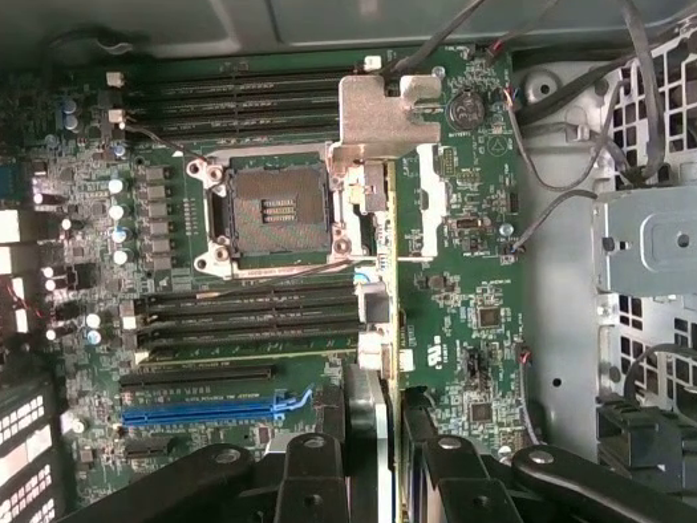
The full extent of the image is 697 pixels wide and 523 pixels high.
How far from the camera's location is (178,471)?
9.5 centimetres

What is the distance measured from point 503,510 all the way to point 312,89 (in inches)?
10.33

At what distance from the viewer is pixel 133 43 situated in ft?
0.91

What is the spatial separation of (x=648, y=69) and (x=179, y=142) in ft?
0.80

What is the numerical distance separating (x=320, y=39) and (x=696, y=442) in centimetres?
27.9

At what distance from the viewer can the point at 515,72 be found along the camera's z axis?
1.044 ft

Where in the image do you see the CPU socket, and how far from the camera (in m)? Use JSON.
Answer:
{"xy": [268, 205], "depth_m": 0.305}

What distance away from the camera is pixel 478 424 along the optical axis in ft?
1.05

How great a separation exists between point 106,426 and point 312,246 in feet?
0.55

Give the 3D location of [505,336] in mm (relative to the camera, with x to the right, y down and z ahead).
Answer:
(95, 45, 319)

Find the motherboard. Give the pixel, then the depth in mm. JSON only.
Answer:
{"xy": [478, 282], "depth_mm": 315}

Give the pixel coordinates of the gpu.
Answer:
(384, 268)

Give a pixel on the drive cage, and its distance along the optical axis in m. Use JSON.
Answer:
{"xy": [684, 242], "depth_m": 0.237}

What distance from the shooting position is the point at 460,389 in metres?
0.32

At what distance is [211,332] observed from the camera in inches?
12.11

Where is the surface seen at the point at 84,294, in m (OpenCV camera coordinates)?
(-0.157, 0.019, 0.307)

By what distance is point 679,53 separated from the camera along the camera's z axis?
0.25m

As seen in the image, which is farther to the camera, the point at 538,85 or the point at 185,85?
the point at 538,85

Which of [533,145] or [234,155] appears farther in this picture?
[533,145]

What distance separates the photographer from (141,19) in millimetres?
248

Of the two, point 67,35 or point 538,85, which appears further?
point 538,85
